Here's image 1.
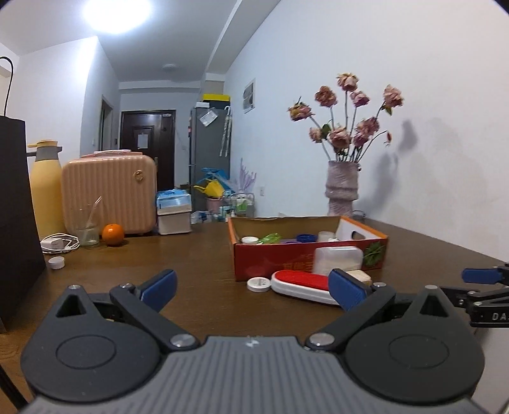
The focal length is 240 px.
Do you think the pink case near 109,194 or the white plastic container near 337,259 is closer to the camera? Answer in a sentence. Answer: Comparing the pink case near 109,194 with the white plastic container near 337,259, the nearer to the camera is the white plastic container.
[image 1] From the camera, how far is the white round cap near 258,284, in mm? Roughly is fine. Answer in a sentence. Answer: The estimated depth of the white round cap near 258,284 from the camera is 390 mm.
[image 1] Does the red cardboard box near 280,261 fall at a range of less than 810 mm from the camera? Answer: Yes.
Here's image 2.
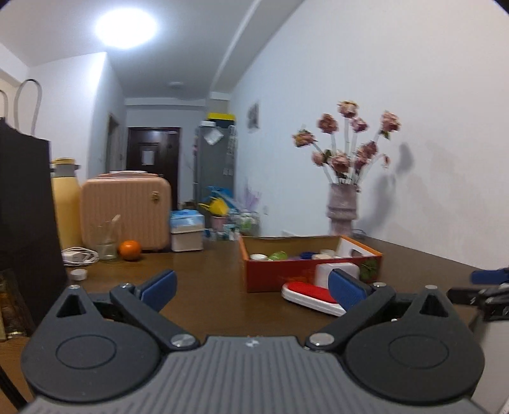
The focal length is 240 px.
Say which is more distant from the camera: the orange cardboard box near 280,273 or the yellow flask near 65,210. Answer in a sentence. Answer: Looking at the orange cardboard box near 280,273 and the yellow flask near 65,210, the one further back is the yellow flask.
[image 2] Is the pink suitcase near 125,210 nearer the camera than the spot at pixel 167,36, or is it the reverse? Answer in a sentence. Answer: Of the pink suitcase near 125,210 and the spot at pixel 167,36, the shallower in depth is the pink suitcase near 125,210.
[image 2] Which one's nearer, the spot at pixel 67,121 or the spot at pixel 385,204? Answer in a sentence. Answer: Depth-wise, of the spot at pixel 67,121 and the spot at pixel 385,204, the nearer is the spot at pixel 385,204.
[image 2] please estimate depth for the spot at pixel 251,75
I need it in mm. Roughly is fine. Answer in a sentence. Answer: In camera coordinates, the spot at pixel 251,75 has a depth of 2694 mm.
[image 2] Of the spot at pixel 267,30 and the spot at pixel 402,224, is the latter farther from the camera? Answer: No.
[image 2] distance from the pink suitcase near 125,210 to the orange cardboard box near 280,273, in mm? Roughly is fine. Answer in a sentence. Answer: The segment joining the pink suitcase near 125,210 and the orange cardboard box near 280,273 has a length of 500 mm.
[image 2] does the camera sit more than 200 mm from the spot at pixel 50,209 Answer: Yes.
